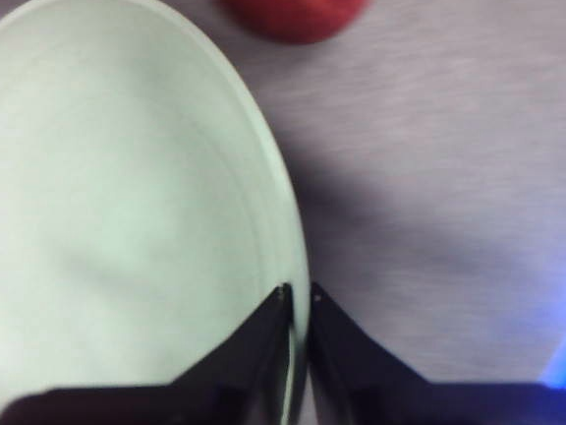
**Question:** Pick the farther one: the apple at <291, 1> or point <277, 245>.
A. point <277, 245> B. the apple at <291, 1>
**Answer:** B

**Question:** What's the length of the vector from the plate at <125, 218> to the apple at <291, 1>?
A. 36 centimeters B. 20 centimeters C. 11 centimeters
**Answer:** C

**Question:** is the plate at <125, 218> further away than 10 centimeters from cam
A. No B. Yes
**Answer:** B

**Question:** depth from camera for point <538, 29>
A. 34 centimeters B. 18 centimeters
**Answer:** B

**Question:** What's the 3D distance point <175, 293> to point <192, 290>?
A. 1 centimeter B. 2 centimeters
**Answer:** A

